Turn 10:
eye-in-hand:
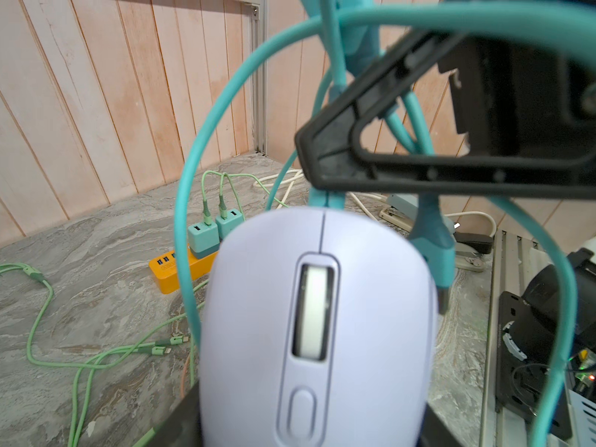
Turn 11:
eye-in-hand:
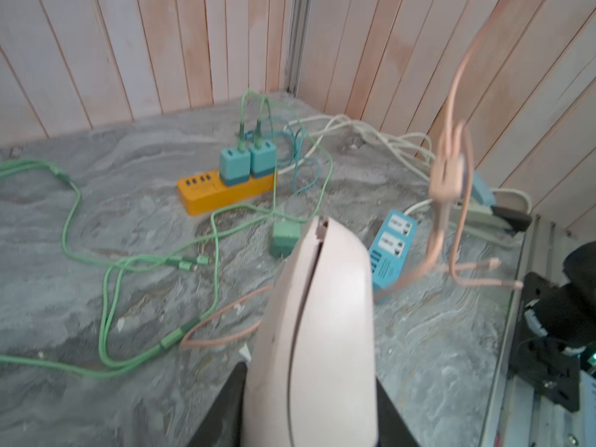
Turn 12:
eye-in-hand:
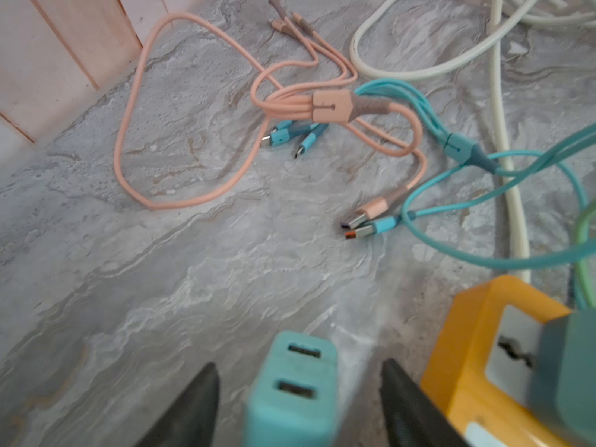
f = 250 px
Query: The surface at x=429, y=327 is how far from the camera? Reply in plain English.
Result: The estimated depth of the surface at x=429, y=327 from the camera is 13.0 cm.
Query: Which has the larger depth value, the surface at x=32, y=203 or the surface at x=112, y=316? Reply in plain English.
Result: When the surface at x=32, y=203 and the surface at x=112, y=316 are compared by camera distance, the farther is the surface at x=32, y=203.
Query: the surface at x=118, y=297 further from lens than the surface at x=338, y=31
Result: Nope.
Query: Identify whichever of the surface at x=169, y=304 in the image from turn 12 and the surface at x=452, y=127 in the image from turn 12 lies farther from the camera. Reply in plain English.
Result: Ranking the surface at x=169, y=304 in the image from turn 12 and the surface at x=452, y=127 in the image from turn 12 by depth, the farther comes out as the surface at x=452, y=127 in the image from turn 12.
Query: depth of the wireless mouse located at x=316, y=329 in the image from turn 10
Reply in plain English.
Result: The wireless mouse located at x=316, y=329 in the image from turn 10 lies at roughly 5.7 cm from the camera.
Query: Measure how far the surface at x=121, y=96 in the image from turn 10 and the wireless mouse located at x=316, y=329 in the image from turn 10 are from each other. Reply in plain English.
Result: In the real scene, the surface at x=121, y=96 in the image from turn 10 and the wireless mouse located at x=316, y=329 in the image from turn 10 are separated by 64.1 cm, point to point.
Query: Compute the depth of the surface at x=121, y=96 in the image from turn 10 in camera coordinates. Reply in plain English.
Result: As far as I can tell, the surface at x=121, y=96 in the image from turn 10 is 51.6 cm from the camera.
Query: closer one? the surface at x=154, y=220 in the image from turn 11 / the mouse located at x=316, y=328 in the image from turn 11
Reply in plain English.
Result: From the camera's viewpoint, the closer of the surface at x=154, y=220 in the image from turn 11 and the mouse located at x=316, y=328 in the image from turn 11 is the mouse located at x=316, y=328 in the image from turn 11.
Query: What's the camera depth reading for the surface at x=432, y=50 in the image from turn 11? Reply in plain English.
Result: Looking through the camera, the surface at x=432, y=50 in the image from turn 11 is about 55.3 cm away.
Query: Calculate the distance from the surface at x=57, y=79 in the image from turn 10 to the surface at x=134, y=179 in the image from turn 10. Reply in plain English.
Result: From the surface at x=57, y=79 in the image from turn 10 to the surface at x=134, y=179 in the image from turn 10 it is 20.7 cm.
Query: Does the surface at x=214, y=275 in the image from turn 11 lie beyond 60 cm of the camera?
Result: Nope.
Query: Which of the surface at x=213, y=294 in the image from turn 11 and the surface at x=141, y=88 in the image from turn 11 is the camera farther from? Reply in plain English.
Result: For the surface at x=213, y=294 in the image from turn 11 versus the surface at x=141, y=88 in the image from turn 11, the deeper object is the surface at x=141, y=88 in the image from turn 11.
